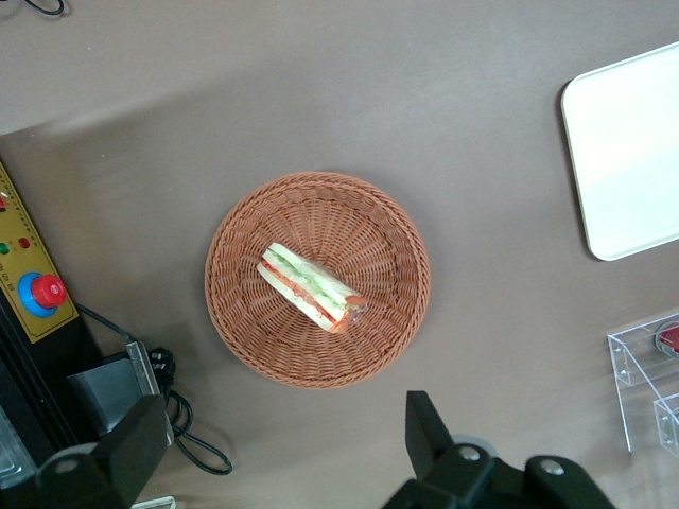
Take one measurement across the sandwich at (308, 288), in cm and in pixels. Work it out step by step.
True span ≈ 5.7 cm
Edge pixels: (296, 306), (323, 268)
Span in the image = √((323 - 296)² + (306 - 268)²) = 47 px
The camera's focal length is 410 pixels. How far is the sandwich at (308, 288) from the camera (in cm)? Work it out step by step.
Distance from the camera = focal length × true span / span in the image = 410 × 5.7 / 47 = 49.7 cm
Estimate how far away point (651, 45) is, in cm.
54.5
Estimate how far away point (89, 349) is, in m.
0.577
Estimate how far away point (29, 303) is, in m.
0.486
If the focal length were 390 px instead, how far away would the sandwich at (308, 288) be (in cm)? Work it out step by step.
Distance from the camera = focal length × true span / span in the image = 390 × 5.7 / 47 = 47.3 cm
